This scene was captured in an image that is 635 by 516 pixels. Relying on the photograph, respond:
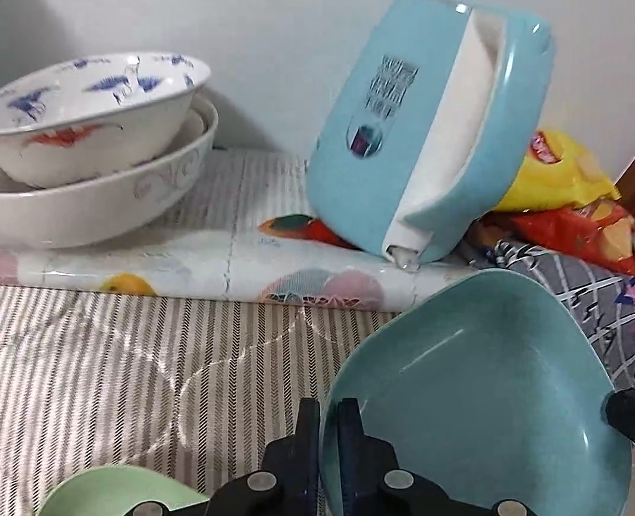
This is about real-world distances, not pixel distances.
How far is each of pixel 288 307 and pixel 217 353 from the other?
0.188ft

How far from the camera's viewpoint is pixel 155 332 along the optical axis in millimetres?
201

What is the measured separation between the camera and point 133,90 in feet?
0.883

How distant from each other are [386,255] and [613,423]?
0.613 feet

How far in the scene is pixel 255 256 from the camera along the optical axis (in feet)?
0.743

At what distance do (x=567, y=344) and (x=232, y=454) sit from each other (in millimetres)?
178

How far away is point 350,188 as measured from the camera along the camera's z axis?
25.7 cm

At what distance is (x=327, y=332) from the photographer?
23.3 centimetres

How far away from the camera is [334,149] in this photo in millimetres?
258

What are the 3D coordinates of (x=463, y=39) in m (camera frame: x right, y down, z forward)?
(0.081, -0.130, 0.172)

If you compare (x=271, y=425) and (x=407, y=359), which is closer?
(x=407, y=359)

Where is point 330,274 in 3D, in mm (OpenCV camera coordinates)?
(8, 10, 230)

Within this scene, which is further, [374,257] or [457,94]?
[374,257]

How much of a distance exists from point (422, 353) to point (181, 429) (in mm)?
128

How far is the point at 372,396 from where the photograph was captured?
0.433ft

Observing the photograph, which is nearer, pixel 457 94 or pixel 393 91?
pixel 457 94

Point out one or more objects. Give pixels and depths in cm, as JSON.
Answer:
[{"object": "larger white bowl", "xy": [94, 206], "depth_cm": 16.9}, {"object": "striped quilted bedcover", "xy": [35, 367], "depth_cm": 16.2}, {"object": "light blue electric kettle", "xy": [392, 141], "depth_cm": 22.4}, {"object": "blue-patterned white bowl", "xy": [94, 99], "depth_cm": 25.8}, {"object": "fruit-printed mat", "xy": [190, 272], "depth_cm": 20.9}]

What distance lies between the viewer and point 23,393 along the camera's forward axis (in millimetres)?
150
